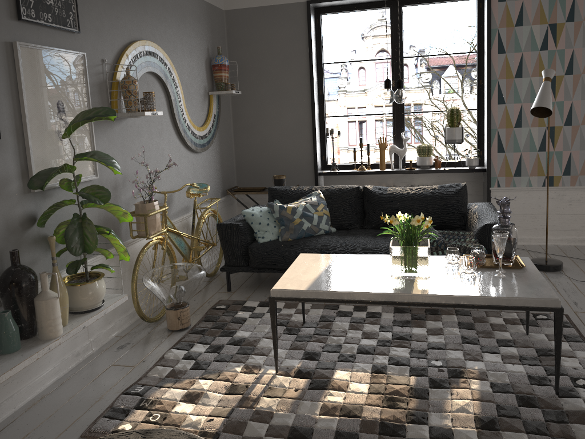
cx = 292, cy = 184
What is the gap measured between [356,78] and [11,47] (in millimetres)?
34218

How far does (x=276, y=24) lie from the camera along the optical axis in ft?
18.0

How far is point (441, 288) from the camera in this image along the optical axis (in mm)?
2607

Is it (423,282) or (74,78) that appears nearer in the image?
(423,282)

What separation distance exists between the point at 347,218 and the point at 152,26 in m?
2.28

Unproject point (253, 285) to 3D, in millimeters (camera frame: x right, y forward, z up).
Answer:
(-337, 4355, -866)

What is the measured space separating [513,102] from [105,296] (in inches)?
163

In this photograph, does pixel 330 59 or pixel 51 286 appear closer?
pixel 51 286

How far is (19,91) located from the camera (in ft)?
8.82

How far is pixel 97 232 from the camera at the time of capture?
9.43 ft

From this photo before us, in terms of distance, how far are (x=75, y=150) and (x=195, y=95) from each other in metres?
1.89

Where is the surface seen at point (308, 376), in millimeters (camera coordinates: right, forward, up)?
(86, 2754, -1046)

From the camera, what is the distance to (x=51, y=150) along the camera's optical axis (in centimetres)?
290

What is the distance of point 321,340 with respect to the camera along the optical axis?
3188 millimetres

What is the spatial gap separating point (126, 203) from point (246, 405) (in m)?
1.80

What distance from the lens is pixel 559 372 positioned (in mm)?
2440

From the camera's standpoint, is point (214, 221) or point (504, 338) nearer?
point (504, 338)

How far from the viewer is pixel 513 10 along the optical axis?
4910 mm

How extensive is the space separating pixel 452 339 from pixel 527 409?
78cm

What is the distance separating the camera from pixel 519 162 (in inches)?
201

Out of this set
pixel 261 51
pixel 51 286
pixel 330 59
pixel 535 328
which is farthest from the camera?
pixel 330 59

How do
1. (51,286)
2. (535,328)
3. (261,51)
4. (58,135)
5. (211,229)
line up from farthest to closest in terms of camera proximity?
(261,51) > (211,229) > (535,328) > (58,135) > (51,286)

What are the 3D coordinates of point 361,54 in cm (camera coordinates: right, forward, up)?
(481, 3533, 915)
